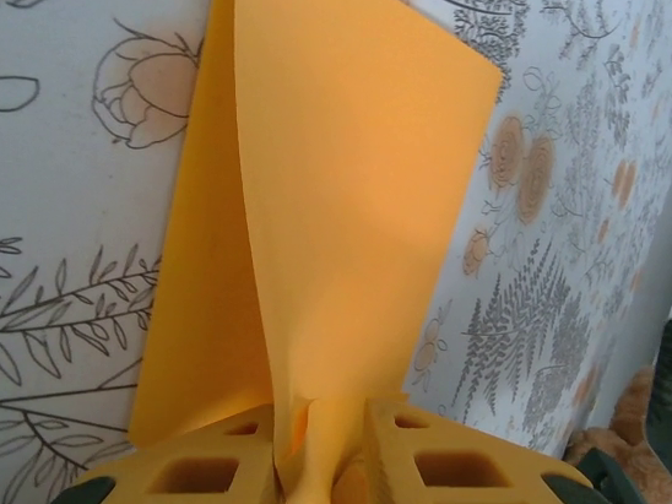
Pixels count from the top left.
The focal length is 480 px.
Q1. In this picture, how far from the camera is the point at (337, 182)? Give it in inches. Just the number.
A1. 4.4

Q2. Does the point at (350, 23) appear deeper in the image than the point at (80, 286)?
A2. Yes.

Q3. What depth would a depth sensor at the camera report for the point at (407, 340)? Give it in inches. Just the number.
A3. 6.3

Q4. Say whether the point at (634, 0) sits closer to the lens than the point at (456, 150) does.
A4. No.

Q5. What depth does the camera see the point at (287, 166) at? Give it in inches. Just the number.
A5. 3.9

